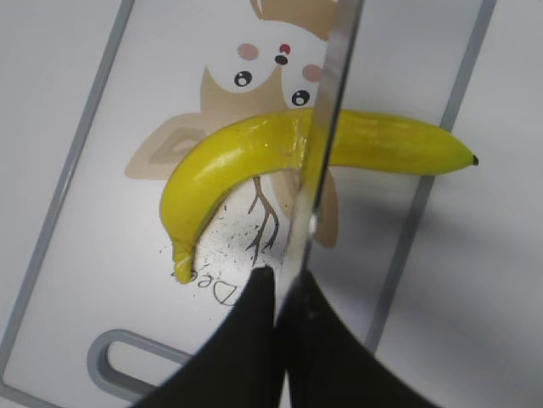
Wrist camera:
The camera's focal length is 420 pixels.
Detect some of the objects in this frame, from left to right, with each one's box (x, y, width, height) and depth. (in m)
- white cutting board: [5, 0, 474, 407]; 0.272 m
- yellow banana: [161, 109, 317, 174]; 0.232 m

